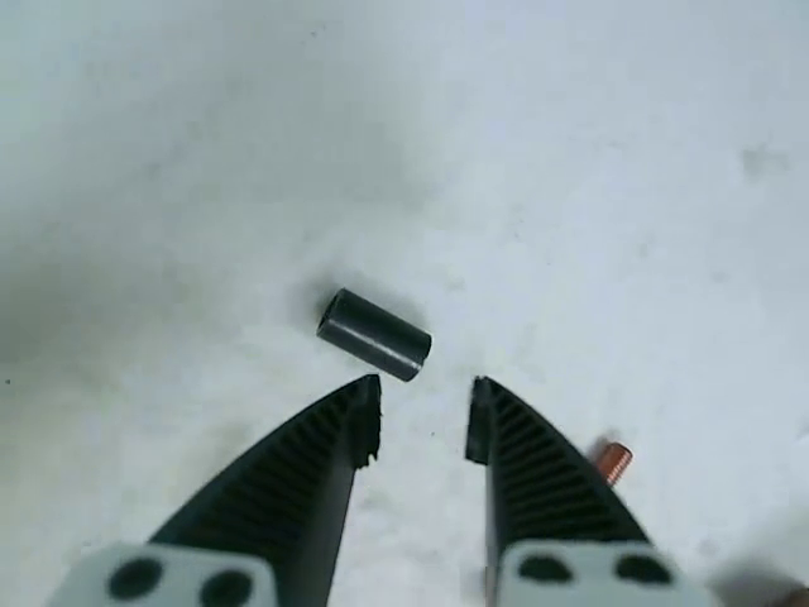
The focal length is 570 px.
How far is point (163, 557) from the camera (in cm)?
7.6
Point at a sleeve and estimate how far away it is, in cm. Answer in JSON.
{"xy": [373, 333], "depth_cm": 17.5}
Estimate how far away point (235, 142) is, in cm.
17.9
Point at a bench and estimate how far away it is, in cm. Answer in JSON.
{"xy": [608, 152], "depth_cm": 21.7}
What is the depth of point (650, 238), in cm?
22.1
